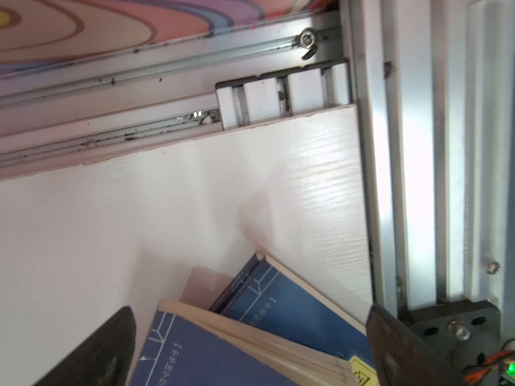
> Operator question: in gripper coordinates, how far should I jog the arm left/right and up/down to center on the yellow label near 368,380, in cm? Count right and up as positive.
[+8.0, -10.4]
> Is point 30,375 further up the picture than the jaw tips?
no
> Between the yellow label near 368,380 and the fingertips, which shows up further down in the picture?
the yellow label near 368,380
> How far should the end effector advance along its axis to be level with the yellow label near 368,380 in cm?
3.2
